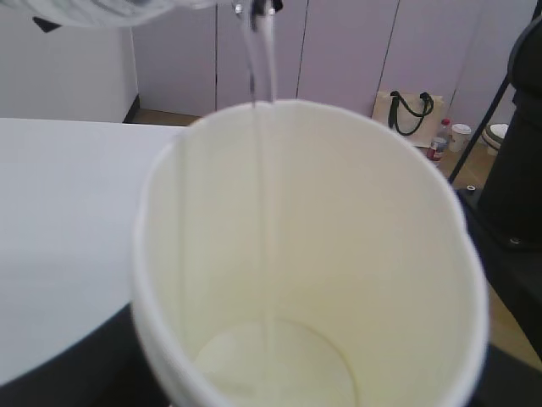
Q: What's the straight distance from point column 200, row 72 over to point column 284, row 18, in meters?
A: My estimate is 0.465 m.
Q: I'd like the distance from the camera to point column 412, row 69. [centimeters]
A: Its depth is about 206.9 cm.
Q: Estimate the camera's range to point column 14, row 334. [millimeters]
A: About 246 mm from the camera.
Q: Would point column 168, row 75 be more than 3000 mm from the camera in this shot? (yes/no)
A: no
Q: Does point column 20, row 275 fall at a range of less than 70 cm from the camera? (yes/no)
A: yes
